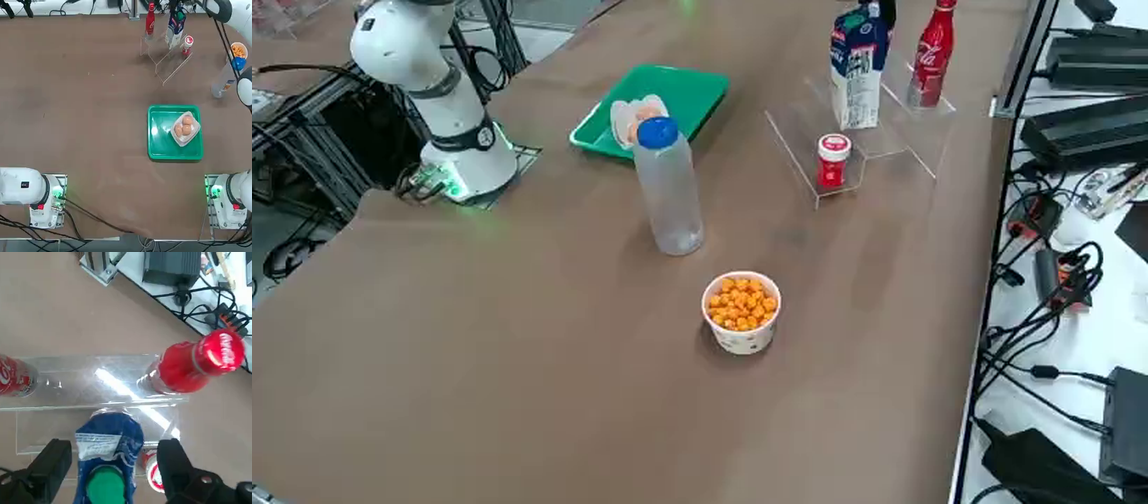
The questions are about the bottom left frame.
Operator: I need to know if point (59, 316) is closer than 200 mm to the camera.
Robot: No
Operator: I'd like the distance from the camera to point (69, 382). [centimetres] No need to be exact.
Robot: 30 cm
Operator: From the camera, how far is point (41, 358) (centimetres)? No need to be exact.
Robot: 30 cm
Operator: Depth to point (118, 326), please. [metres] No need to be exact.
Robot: 0.47 m
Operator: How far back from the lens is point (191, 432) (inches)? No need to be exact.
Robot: 18 in
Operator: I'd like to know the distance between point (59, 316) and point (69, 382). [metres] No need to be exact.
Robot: 0.23 m
